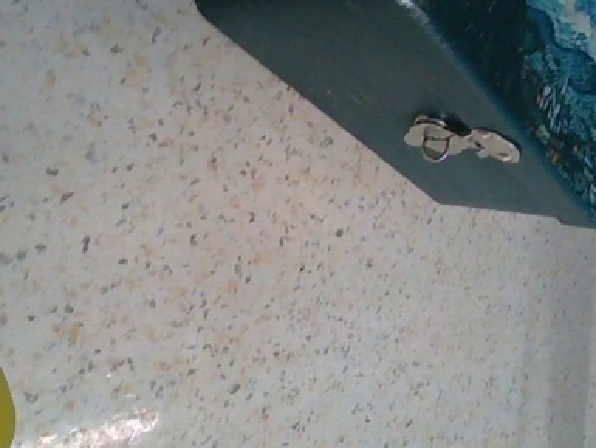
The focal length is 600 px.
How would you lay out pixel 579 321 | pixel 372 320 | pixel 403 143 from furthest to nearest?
1. pixel 579 321
2. pixel 372 320
3. pixel 403 143

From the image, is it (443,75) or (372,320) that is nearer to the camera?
(443,75)

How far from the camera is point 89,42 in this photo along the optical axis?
0.157m

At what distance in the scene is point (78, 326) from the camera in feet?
0.548

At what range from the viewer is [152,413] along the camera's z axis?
0.616 ft

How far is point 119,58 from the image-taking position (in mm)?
163

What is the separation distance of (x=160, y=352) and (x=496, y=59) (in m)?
0.130

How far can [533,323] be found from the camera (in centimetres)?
37.6

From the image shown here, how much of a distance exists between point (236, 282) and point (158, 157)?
5.2 cm

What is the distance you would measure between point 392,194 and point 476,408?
14.8 cm

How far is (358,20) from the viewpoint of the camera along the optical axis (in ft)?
0.472

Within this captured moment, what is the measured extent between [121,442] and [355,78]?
12.8 centimetres

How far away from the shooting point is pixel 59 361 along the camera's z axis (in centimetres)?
16.5

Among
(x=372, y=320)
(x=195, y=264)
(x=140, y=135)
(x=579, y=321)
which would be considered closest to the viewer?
(x=140, y=135)

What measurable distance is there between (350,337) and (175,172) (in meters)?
0.110

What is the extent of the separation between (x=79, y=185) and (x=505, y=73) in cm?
12.0

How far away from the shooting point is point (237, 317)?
0.678ft

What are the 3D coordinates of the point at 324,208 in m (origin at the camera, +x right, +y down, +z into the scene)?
(0.010, -0.006, 0.230)

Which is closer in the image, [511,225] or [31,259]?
[31,259]

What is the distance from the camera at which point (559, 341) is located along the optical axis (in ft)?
1.345

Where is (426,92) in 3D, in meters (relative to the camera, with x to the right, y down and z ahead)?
(0.037, -0.038, 0.171)

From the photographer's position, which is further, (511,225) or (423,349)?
(511,225)

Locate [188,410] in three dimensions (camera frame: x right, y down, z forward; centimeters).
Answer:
(-3.5, 5.9, 19.7)
